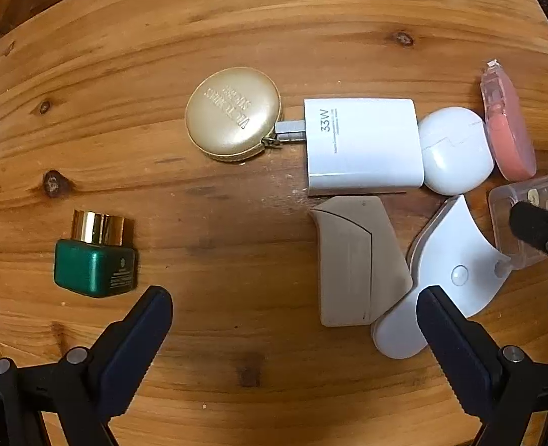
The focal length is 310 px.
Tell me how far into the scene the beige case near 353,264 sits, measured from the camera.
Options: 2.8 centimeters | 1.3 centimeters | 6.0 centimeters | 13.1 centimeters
13.1 centimeters
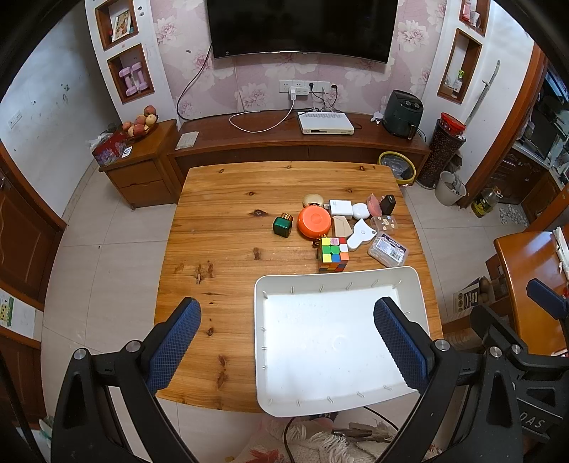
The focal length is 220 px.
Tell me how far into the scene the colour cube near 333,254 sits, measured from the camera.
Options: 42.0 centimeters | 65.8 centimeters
42.0 centimeters
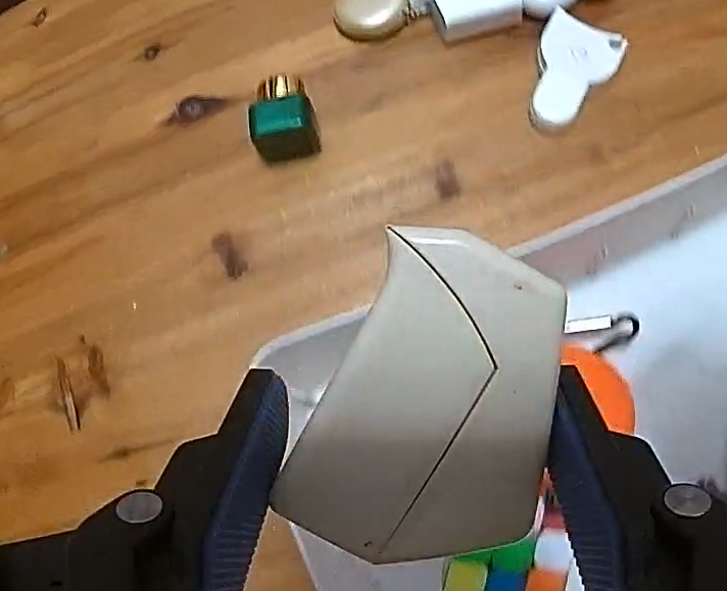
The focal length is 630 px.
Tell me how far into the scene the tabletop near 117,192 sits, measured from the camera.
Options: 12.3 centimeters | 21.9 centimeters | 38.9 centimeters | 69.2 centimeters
38.9 centimeters
